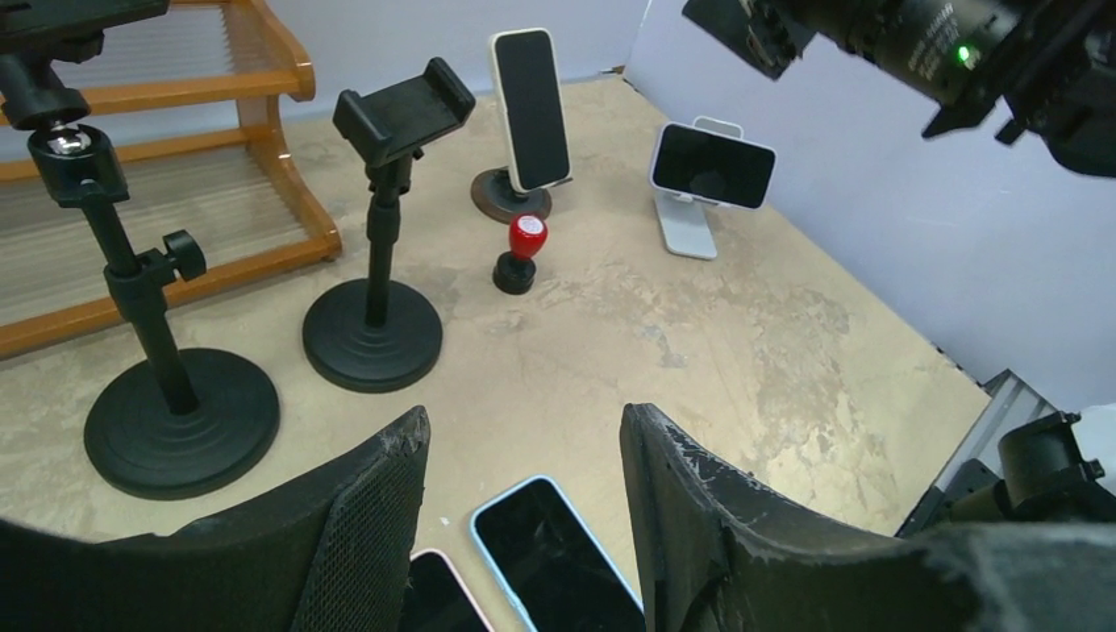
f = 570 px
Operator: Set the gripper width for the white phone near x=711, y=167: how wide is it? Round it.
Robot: ~8 centimetres
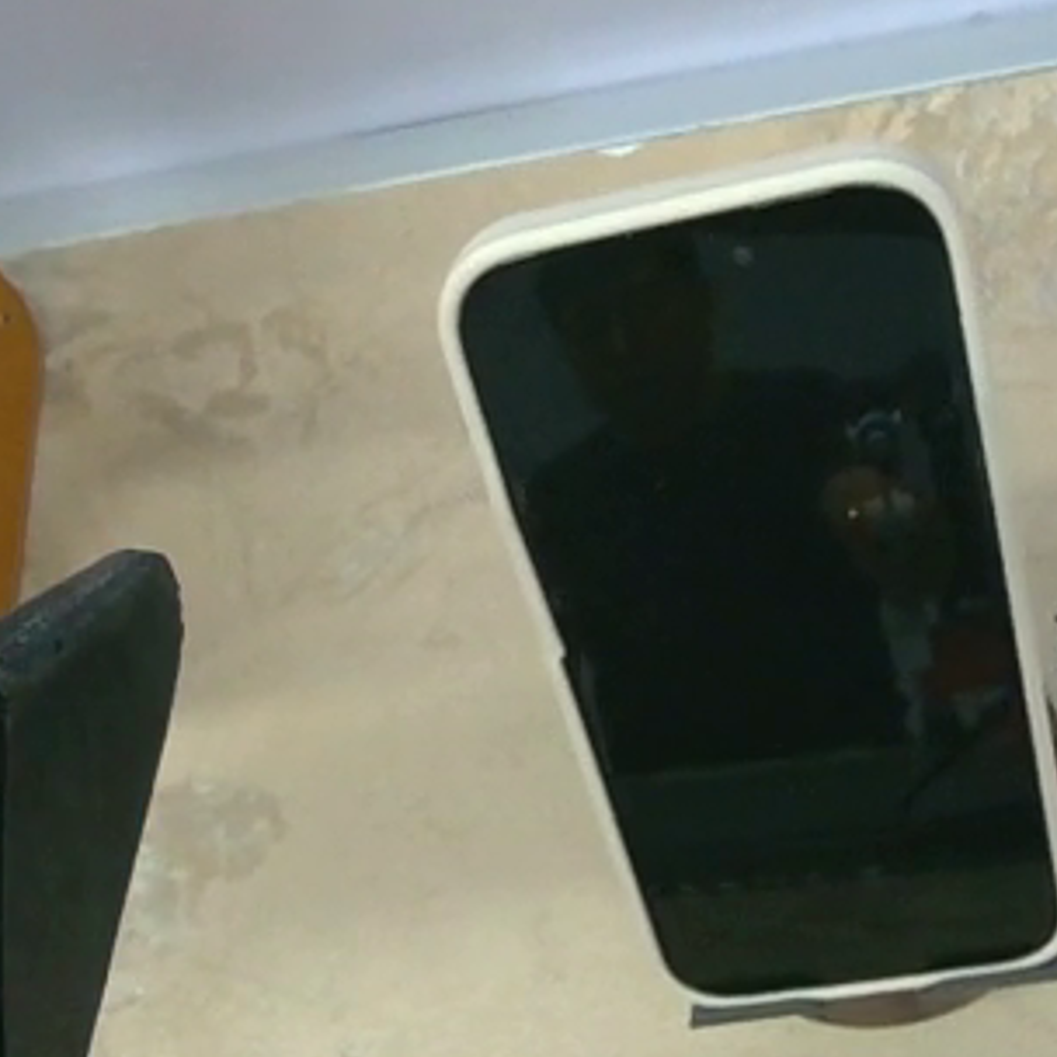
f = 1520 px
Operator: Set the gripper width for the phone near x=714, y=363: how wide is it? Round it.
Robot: ~7 centimetres
